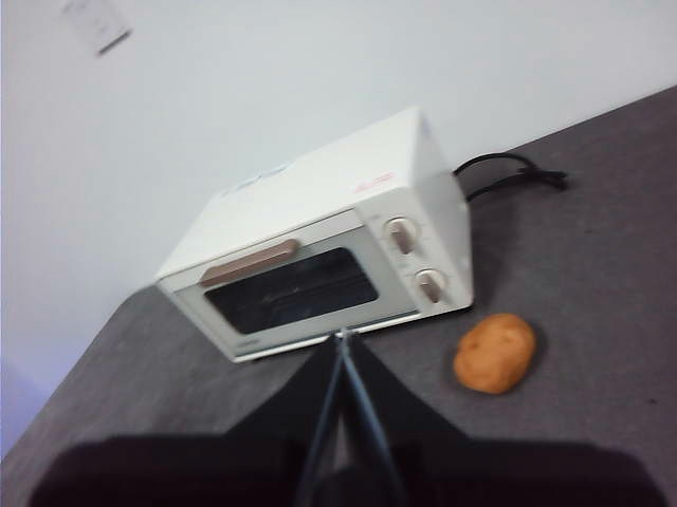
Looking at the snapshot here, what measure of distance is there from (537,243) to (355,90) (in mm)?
405

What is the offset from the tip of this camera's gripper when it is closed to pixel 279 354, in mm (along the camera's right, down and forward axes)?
(-99, 125, 570)

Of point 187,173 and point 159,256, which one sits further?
point 159,256

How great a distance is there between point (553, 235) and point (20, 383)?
161.0 centimetres

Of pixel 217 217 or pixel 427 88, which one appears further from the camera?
pixel 427 88

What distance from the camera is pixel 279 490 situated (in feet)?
0.179

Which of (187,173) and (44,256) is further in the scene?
(44,256)

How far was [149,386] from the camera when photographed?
811 mm

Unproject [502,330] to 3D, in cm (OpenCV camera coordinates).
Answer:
(15.4, 7.7, 47.2)

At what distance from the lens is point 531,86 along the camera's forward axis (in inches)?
30.61

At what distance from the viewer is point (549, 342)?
500 millimetres

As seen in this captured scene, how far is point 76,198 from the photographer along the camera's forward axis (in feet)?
3.421

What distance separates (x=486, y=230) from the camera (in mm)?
696

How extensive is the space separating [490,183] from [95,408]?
0.779 m

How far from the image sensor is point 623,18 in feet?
2.294

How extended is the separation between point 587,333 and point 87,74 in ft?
2.979

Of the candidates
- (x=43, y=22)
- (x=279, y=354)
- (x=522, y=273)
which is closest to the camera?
(x=522, y=273)

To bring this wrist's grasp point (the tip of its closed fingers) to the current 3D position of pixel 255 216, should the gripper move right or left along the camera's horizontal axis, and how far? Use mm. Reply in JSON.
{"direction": "left", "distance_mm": 116}

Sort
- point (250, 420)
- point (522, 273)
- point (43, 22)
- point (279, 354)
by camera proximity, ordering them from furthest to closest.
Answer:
point (43, 22) → point (279, 354) → point (522, 273) → point (250, 420)

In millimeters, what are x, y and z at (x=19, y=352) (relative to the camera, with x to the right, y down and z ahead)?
(-985, 302, 1439)

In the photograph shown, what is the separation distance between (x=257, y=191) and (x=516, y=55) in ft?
1.502

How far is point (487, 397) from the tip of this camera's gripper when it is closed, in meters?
0.401

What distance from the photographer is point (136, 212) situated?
3.430 feet

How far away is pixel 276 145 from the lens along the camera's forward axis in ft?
2.963

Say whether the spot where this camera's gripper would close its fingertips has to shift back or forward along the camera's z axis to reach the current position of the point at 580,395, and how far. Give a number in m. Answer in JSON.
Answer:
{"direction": "forward", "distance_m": 0.308}

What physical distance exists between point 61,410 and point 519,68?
39.58 inches

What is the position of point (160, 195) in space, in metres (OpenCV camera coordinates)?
(-0.394, -0.119, 1.009)
